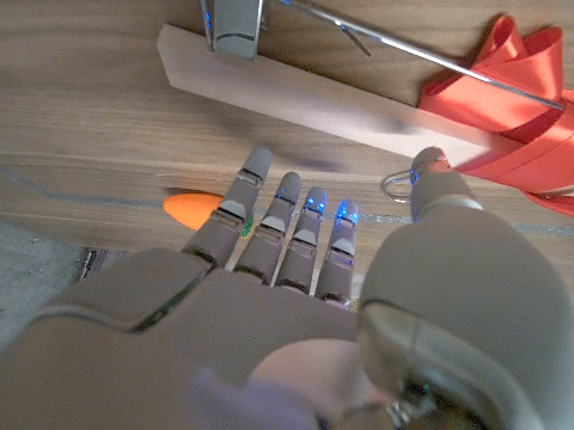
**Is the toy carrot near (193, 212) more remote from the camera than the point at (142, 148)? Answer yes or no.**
Yes

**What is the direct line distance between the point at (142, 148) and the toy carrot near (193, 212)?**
~7.1 cm

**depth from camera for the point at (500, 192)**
~21.0 cm

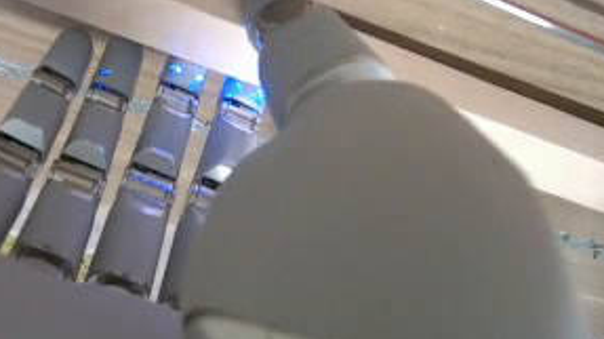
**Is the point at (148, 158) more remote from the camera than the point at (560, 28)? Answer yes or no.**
No

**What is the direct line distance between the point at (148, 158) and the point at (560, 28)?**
~11.8 cm

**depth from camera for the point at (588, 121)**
~19.8 cm

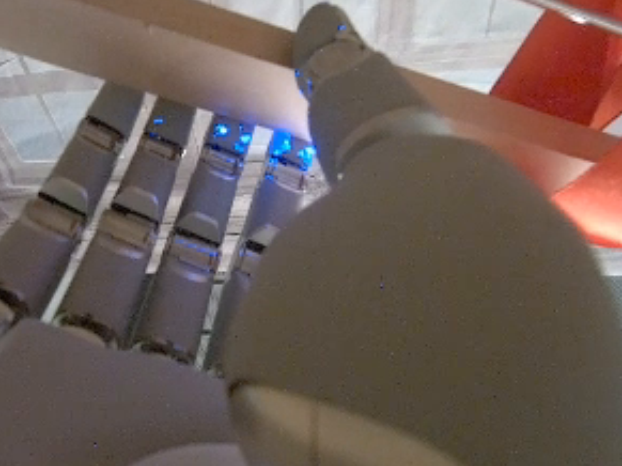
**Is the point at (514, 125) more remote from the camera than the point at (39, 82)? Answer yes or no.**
No

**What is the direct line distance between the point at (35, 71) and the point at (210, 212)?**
~57.0 cm

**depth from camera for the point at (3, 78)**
~55.9 cm

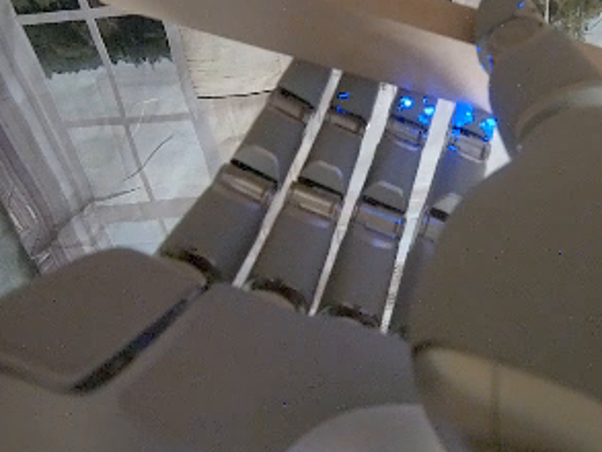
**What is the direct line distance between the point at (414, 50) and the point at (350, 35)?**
~1.8 cm

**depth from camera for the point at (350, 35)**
~12.7 cm

